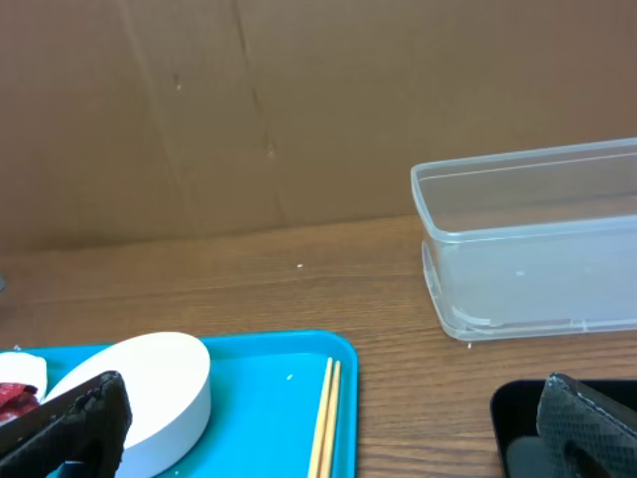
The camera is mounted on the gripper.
1. Camera distance of the spot at (374, 51)?
527 millimetres
2. i need the depth for the spot at (544, 398)
92 millimetres
3. How far is the spot at (616, 166) away from the spot at (544, 398)?
463 millimetres
4. Work out how far the spot at (616, 166) is from the camera's viewpoint.
449 millimetres
5. Estimate the true distance between the spot at (9, 445) and the spot at (485, 61).
574 millimetres
6. depth from camera for the spot at (251, 142)
602 millimetres
7. How far back from the lens is the spot at (9, 445)?
64 millimetres
8. What's the camera's distance to the spot at (186, 369)?
313 millimetres
